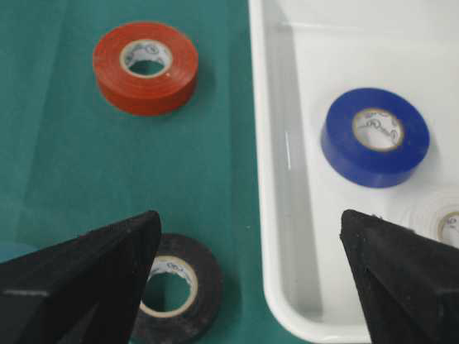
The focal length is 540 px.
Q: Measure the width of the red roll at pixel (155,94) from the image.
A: 6.9 cm
